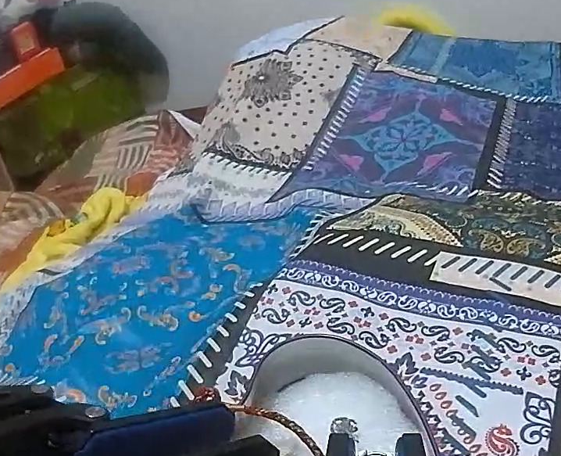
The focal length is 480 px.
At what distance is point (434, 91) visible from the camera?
574 millimetres

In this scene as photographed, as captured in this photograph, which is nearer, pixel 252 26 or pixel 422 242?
pixel 422 242

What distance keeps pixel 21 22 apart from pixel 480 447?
5.701ft

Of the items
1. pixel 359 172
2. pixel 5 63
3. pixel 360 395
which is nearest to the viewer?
pixel 360 395

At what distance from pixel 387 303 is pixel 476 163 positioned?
26.8 cm

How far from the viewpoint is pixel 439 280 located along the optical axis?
258mm

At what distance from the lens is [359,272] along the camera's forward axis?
273 millimetres

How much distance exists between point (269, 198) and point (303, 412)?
33.5cm

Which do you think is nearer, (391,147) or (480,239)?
(480,239)

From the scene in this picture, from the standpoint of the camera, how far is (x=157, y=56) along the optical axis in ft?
5.639

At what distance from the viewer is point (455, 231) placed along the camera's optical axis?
0.949 feet

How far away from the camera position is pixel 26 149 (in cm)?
161.4

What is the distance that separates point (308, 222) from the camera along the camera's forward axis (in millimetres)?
361

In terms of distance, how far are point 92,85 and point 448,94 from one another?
141.1 cm

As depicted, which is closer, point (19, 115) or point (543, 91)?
point (543, 91)

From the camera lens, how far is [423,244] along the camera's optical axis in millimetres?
284

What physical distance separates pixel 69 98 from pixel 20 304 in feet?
4.421

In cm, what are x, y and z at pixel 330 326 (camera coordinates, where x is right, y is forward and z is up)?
(2.5, 24.1, -5.0)

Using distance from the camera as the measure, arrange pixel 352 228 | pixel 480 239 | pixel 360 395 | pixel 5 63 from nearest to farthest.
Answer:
pixel 360 395 < pixel 480 239 < pixel 352 228 < pixel 5 63

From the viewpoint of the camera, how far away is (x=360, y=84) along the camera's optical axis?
0.620 meters

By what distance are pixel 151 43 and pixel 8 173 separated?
75.2 cm

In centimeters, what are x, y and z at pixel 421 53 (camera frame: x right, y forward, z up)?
(20.5, 70.1, 28.0)

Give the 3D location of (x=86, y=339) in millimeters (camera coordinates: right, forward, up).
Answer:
(-128, 290, -65)
